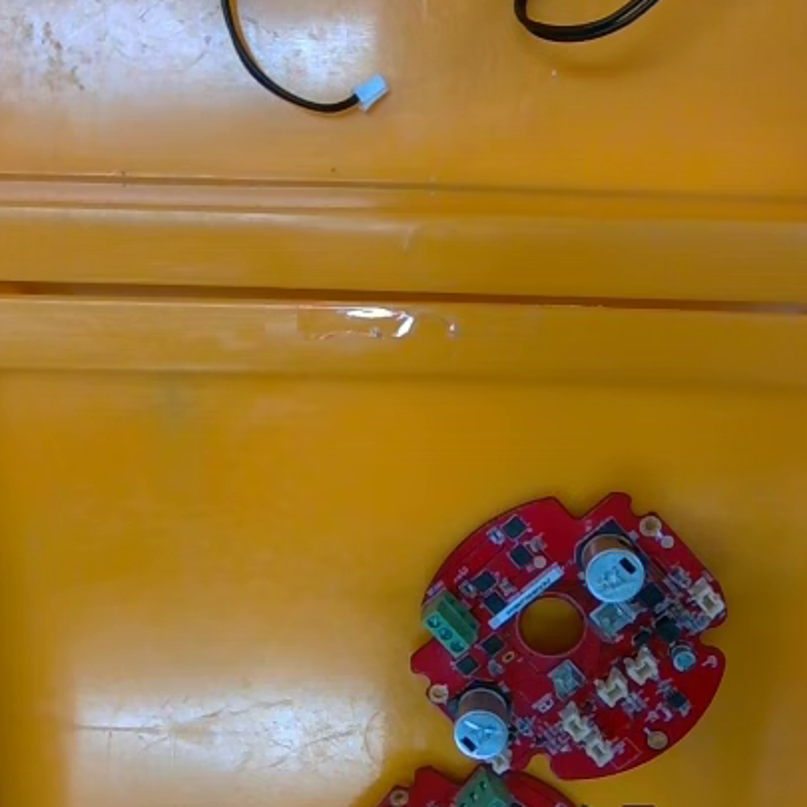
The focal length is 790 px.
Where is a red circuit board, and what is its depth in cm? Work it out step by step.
Location: (592, 708)
Opposite edges: (473, 535), (675, 742)
Apparent span = sqrt((675 - 473)^2 + (742 - 535)^2) = 289 px
Actual span ≈ 9.1 cm
Depth = focal length * actual span / apparent span = 790 * 9.1 / 289 = 24.9 cm
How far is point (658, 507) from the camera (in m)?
0.233
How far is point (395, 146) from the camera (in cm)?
20.3
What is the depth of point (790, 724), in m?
0.258
